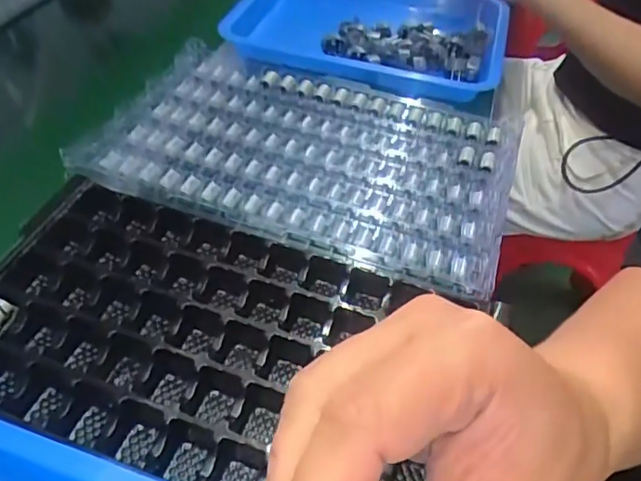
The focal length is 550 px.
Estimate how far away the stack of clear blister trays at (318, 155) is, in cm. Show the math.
Endpoints: (62, 152), (497, 267)
Actual span: about 43.0 cm
Span in the image = sqrt((497 - 62)^2 + (267 - 152)^2) = 450 px
Distance from the camera = focal length * actual span / span in the image = 550 * 43.0 / 450 = 52.6 cm
